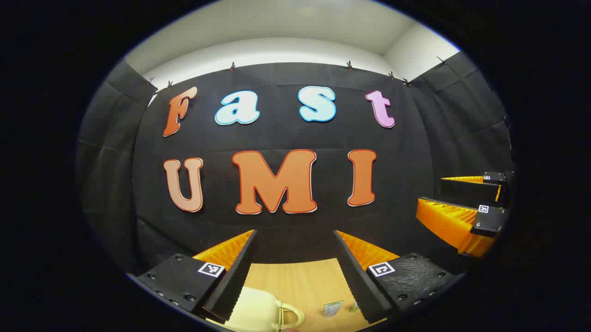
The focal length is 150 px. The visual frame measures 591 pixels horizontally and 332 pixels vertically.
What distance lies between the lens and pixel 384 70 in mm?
756

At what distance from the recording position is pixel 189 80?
25.23 inches

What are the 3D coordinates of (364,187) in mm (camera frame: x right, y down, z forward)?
(349, 106, 678)

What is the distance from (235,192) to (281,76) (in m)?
0.74

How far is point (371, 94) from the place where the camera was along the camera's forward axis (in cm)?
70.9

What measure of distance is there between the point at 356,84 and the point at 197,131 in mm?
958

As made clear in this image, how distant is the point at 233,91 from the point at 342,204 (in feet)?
2.92

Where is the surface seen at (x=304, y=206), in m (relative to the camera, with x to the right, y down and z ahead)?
(0.042, 0.195, 0.656)

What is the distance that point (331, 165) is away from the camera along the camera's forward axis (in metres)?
0.67

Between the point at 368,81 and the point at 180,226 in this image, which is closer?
the point at 180,226

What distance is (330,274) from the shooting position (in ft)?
1.79

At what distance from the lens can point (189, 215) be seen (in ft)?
2.03

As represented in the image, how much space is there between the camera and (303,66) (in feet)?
2.26

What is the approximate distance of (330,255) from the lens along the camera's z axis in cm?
67.7

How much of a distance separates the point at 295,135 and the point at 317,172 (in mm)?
220
